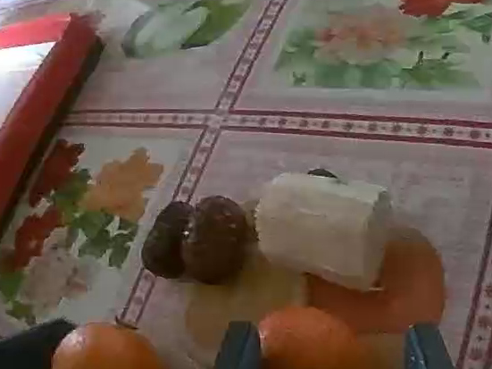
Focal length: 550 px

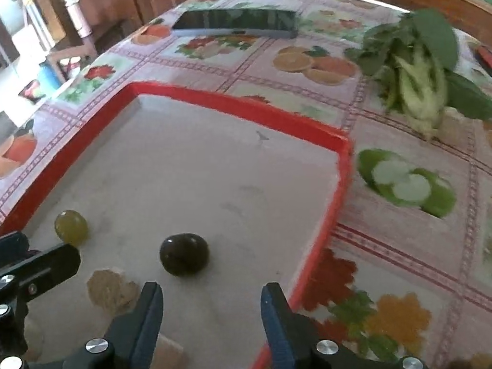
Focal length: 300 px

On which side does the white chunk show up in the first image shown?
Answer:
right
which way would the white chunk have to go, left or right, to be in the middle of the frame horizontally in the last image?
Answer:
right
